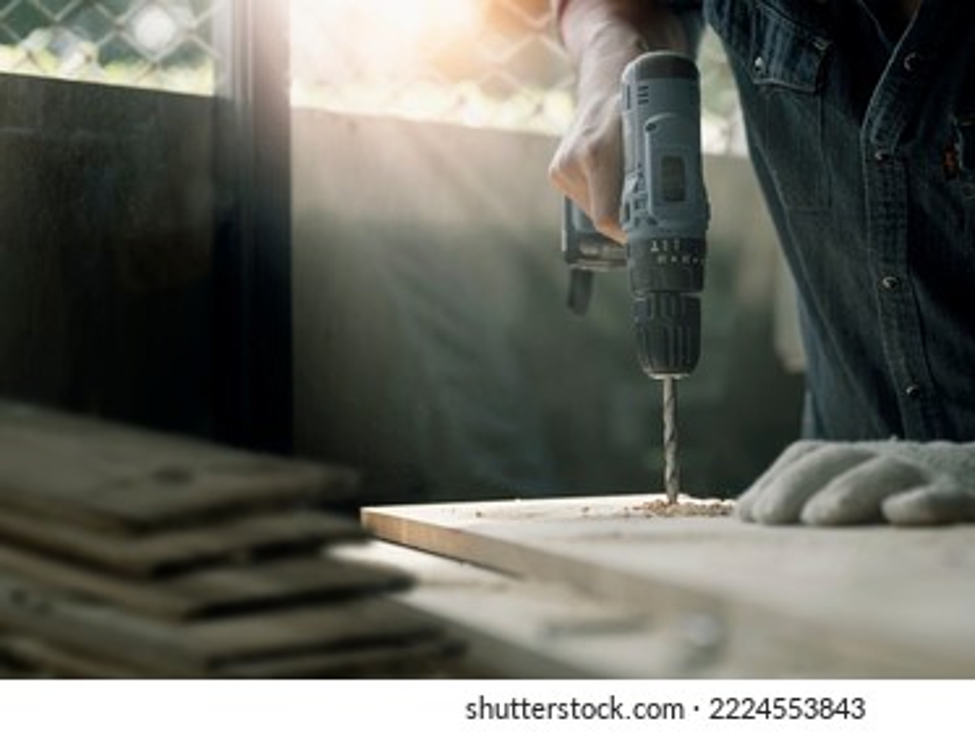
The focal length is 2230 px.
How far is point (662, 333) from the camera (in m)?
1.415
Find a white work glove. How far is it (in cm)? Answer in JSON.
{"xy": [895, 484], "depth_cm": 111.2}
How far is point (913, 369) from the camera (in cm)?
152.4
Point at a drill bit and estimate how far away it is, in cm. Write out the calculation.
Position in the image: (670, 440)
Opposite edges: (670, 377), (670, 503)
Size in the image = 503 - 377 = 126 px
Real size ≈ 8.2 cm
Distance from the camera = focal length · real size / size in the image = 2230 · 8.2 / 126 = 145.1 cm
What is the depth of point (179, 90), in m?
1.860
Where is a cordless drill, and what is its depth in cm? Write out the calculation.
Position in the image: (657, 226)
Opposite edges: (657, 53), (667, 492)
Size in the image = √((667 - 657)² + (492 - 53)²) = 439 px
Real size ≈ 27.9 cm
Distance from the camera = focal length · real size / size in the image = 2230 · 27.9 / 439 = 141.7 cm
